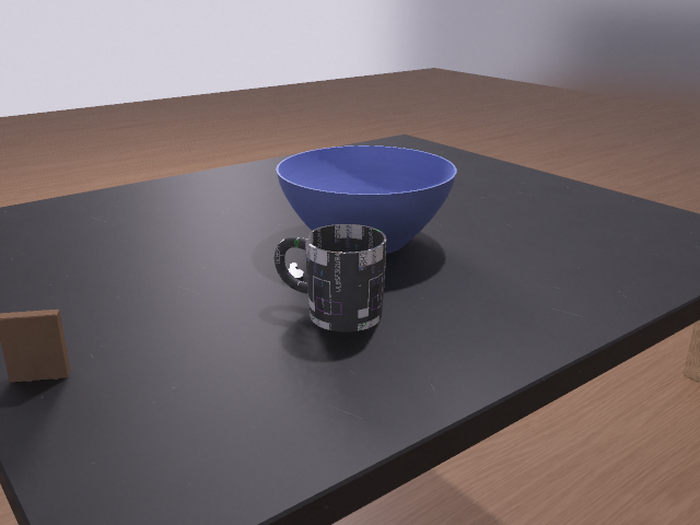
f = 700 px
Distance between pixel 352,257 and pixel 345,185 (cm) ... 30
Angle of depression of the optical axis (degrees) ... 23
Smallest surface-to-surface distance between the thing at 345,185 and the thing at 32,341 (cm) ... 27
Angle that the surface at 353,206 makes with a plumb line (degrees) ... 17
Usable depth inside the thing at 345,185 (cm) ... 8
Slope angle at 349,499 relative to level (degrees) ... 90
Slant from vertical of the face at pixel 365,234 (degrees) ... 1
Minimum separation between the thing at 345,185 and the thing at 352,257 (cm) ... 5
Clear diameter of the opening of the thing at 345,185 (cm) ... 19
